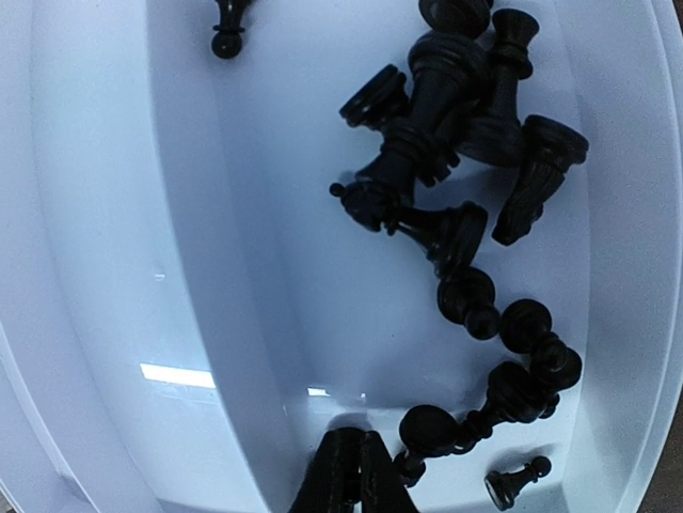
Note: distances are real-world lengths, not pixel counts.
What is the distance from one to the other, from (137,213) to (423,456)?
11.2 cm

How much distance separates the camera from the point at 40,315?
0.094 metres

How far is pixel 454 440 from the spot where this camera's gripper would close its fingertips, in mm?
30

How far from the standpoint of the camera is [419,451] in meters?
0.092

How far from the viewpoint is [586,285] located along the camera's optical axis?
0.090 meters

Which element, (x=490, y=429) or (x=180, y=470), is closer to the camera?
(x=490, y=429)

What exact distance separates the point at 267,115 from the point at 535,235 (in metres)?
0.077

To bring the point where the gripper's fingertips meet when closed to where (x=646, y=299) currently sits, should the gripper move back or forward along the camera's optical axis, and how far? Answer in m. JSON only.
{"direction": "back", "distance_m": 0.024}

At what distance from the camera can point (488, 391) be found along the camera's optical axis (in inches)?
3.64

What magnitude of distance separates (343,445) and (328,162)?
0.071 metres

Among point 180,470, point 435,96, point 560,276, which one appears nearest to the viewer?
point 435,96

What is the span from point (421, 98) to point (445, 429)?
0.284 ft

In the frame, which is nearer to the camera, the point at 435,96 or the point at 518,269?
the point at 435,96

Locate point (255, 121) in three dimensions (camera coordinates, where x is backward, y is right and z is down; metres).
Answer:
(-0.088, -0.024, -0.034)

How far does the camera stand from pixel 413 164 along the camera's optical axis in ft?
0.231

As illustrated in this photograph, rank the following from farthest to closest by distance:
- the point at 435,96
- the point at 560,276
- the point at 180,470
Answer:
the point at 180,470
the point at 560,276
the point at 435,96

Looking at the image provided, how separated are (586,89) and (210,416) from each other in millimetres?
152

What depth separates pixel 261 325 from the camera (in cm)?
10.0

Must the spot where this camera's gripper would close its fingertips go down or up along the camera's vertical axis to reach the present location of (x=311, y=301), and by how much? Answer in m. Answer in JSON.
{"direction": "up", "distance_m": 0.042}

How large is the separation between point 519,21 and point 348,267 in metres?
0.076

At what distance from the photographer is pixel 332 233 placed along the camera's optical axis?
0.303 feet

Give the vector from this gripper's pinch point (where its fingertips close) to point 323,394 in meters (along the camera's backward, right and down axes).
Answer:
(-0.011, -0.009, -0.012)

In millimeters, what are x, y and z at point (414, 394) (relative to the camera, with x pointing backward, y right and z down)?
(-101, 20, 42)

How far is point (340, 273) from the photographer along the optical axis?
0.310 feet

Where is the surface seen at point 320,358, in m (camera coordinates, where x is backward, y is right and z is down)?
(-0.101, -0.007, 0.030)

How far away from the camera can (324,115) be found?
86 mm

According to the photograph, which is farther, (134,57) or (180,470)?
(180,470)
